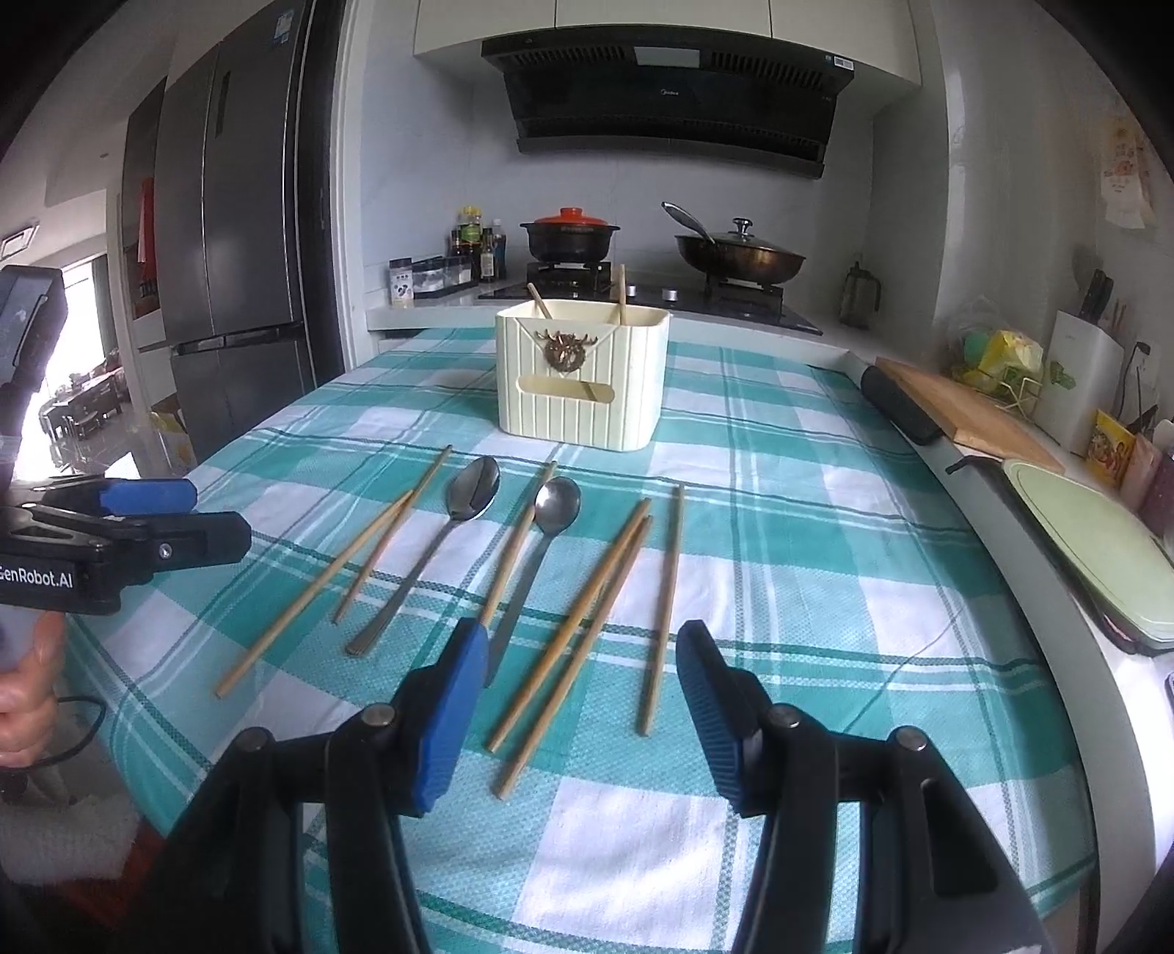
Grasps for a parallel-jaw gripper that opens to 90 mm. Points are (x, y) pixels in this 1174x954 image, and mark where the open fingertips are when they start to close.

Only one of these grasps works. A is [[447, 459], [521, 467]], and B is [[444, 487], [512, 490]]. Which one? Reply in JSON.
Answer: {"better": "B", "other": "misses"}

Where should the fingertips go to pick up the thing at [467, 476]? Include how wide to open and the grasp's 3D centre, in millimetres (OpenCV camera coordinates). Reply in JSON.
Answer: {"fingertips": [[452, 480], [508, 501]], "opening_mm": 62, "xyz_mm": [-82, -14, 361]}

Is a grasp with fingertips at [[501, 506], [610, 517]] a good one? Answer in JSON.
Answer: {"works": true}

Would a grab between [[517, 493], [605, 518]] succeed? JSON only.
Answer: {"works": true}

